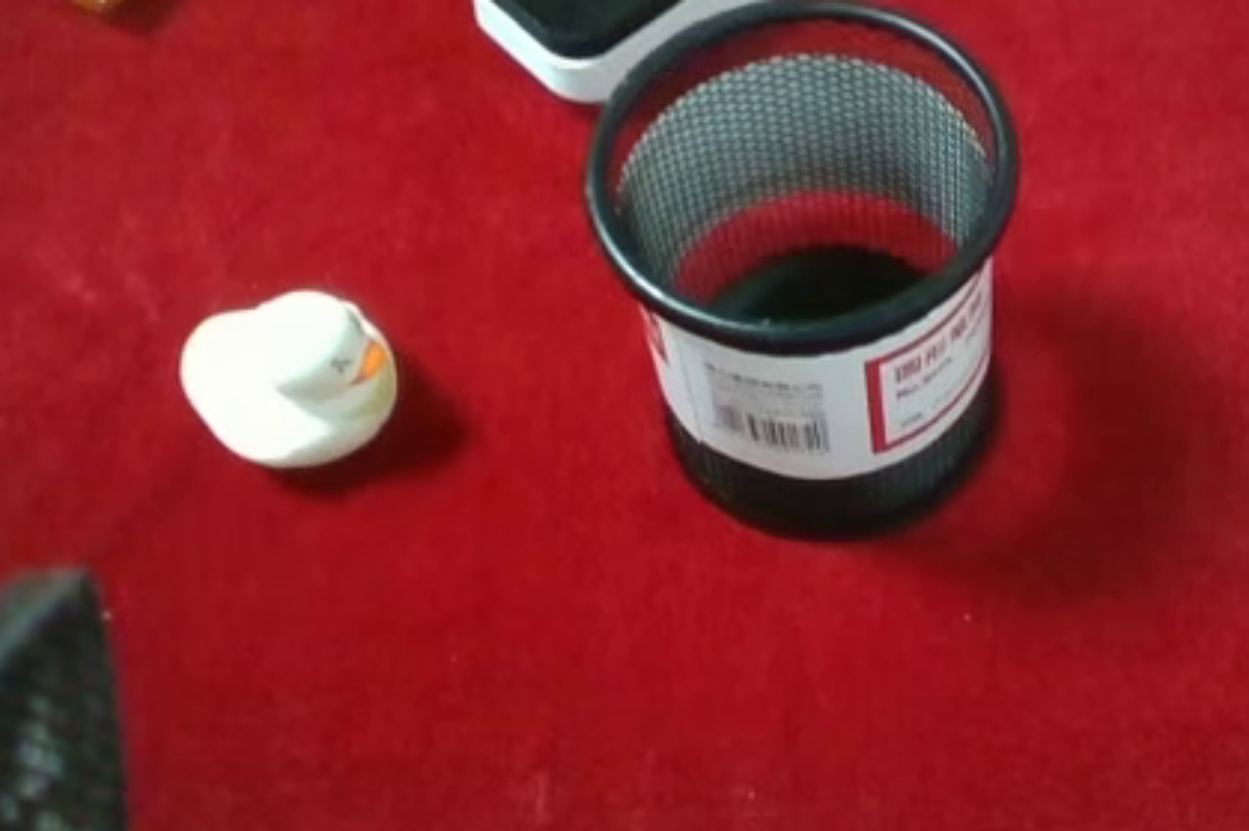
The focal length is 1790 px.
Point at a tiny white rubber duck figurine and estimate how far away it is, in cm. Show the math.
Location: (287, 379)
Edge pixels: (197, 411), (388, 353)
Span in pixels = sqrt((388 - 197)^2 + (411 - 353)^2) = 200 px
Actual span ≈ 4.9 cm
Depth = focal length * actual span / span in pixels = 1790 * 4.9 / 200 = 43.9 cm
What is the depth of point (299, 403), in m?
0.43
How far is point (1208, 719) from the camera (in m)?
0.39
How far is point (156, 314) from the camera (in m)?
0.48
